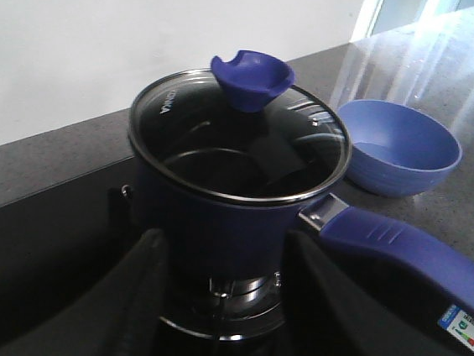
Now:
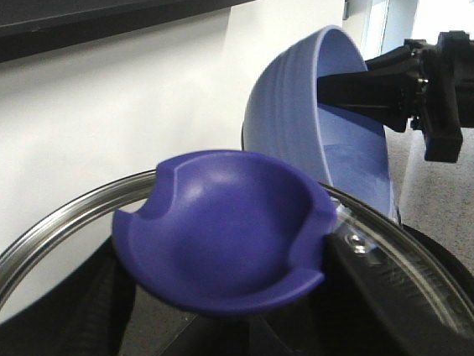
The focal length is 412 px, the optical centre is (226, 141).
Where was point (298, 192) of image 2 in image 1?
moved
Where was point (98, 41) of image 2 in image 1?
out of view
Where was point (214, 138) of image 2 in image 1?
[195, 14]
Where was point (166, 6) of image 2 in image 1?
out of view
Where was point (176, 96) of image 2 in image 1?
out of view
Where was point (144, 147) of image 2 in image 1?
out of view
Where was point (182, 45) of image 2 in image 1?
out of view
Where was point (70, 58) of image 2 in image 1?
out of view
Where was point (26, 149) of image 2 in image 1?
out of view
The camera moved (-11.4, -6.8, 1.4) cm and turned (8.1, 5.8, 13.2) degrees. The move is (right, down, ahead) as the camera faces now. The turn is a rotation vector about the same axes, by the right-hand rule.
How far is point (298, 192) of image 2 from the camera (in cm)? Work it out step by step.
Match in image 1: it moved, so can't triangulate
Estimated depth ≈ 12.7 cm
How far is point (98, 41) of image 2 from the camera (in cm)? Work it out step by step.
Match in image 1: out of view, so can't triangulate
Estimated depth ≈ 37.6 cm
